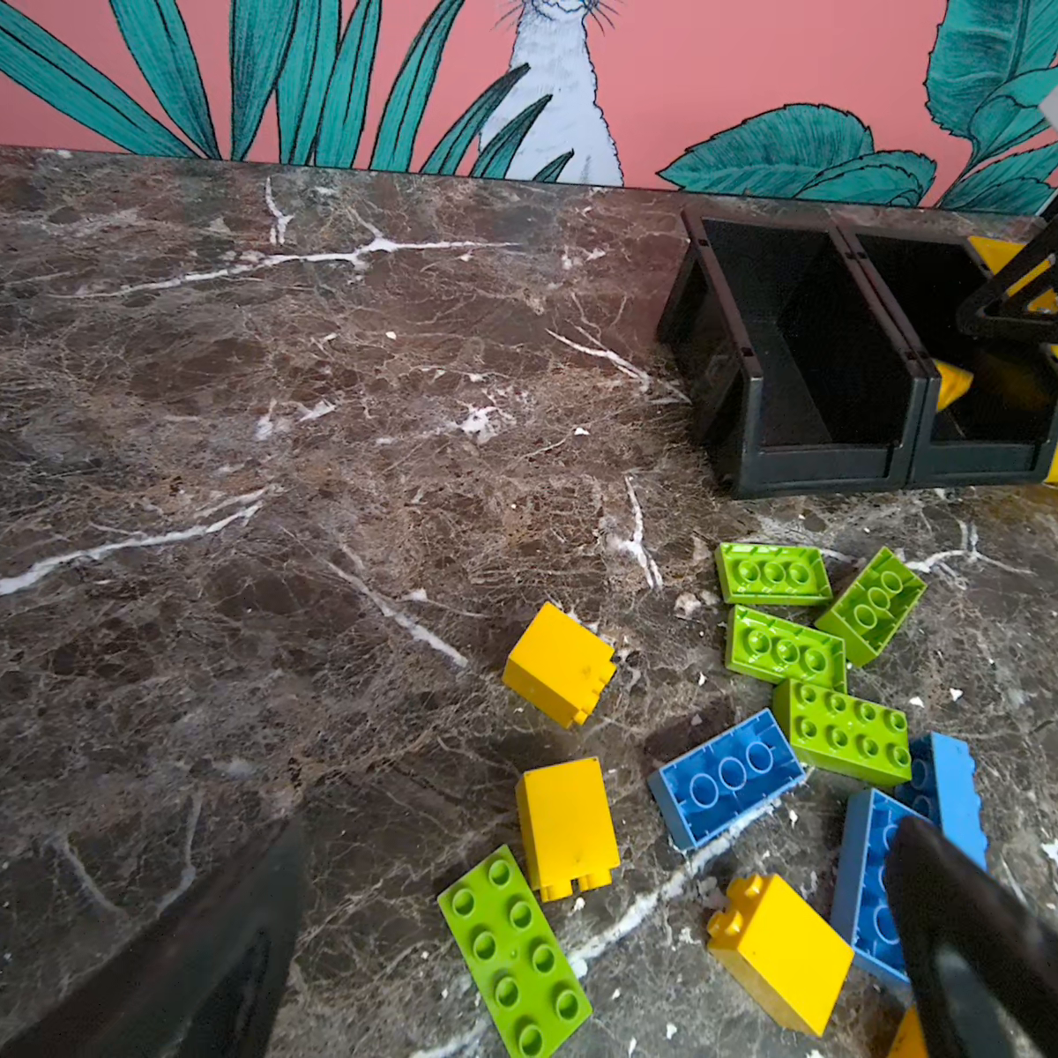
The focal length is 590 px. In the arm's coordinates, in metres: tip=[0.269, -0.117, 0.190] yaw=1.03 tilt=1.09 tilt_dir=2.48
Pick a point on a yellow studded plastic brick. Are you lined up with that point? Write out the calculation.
Yellow studded plastic brick: pixel (779, 949)
Going straight down, the gripper lands at: (484, 917)
Gap right in the image ≈ 0.112 m
Gap up in the image ≈ -0.011 m
Image right, in the arm's axes = (cos(yaw), sin(yaw)) = (cos(1.03), sin(1.03)) = (0.515, 0.857)
Image up, in the arm's axes = (-sin(yaw), cos(yaw)) = (-0.857, 0.515)
Move = gap right · image right + gap up · image up = 0.112 · (0.515, 0.857) + (-0.011) · (-0.857, 0.515) = (0.067, 0.090) m
Target = tip + move = (0.269, -0.117) + (0.067, 0.090) = (0.336, -0.027) m
Distance to move = √(0.067² + 0.090²) = 0.112 m
Lined up (within 0.02 m)? 0.112 ≥ 0.02, so no
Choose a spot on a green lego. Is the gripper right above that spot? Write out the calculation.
Green lego: pixel (521, 972)
Going straight down, the gripper lands at: (484, 917)
Gap right in the image ≈ 0.016 m
Gap up in the image ≈ -0.016 m
Image right, in the arm's axes = (cos(yaw), sin(yaw)) = (cos(1.03), sin(1.03)) = (0.515, 0.857)
Image up, in the arm's axes = (-sin(yaw), cos(yaw)) = (-0.857, 0.515)
Move = gap right · image right + gap up · image up = 0.016 · (0.515, 0.857) + (-0.016) · (-0.857, 0.515) = (0.022, 0.005) m
Target = tip + move = (0.269, -0.117) + (0.022, 0.005) = (0.291, -0.112) m
Distance to move = √(0.022² + 0.005²) = 0.023 m
Lined up (within 0.02 m)? 0.023 ≥ 0.02, so no
